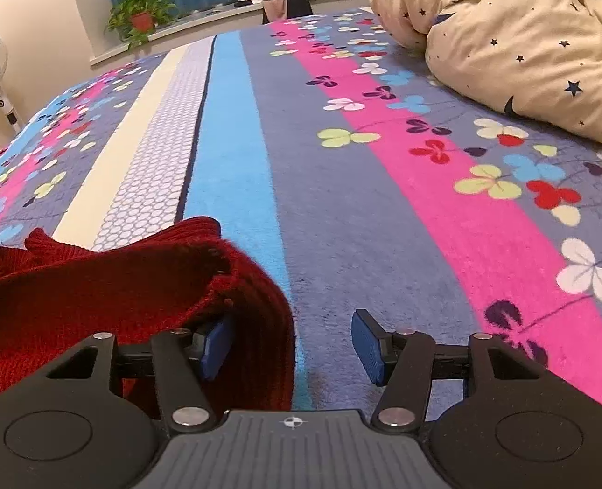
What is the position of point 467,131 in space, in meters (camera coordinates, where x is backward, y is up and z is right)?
(-0.425, 0.154, 0.231)

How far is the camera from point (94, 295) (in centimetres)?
18.9

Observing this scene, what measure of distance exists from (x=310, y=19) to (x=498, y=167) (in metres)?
1.176

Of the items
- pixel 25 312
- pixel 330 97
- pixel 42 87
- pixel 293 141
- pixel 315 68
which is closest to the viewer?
pixel 25 312

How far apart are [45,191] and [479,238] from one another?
66.3 cm

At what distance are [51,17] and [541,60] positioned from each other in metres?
2.243

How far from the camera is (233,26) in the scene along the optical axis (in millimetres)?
1640

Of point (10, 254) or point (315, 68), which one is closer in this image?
point (10, 254)

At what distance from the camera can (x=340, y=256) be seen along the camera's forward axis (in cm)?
28.8

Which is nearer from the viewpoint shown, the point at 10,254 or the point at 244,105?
the point at 10,254

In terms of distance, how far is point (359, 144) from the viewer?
1.399ft

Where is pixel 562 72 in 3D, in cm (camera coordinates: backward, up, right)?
(-32.3, 22.2, 34.7)

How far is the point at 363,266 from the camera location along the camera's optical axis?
0.277m

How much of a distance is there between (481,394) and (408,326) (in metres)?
0.175

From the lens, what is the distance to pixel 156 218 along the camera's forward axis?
37.2cm

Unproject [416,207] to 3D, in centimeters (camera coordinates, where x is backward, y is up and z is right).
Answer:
(-32.0, 3.5, 11.0)

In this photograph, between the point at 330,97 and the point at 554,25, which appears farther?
the point at 330,97

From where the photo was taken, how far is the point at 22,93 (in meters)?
1.482

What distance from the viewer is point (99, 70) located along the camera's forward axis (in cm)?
161.3

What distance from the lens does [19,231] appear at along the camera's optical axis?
1.378 ft

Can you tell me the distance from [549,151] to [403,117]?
0.719 feet

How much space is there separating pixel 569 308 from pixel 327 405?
19.8cm

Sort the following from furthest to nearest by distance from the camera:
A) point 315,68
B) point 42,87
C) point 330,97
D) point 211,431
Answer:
1. point 42,87
2. point 315,68
3. point 330,97
4. point 211,431
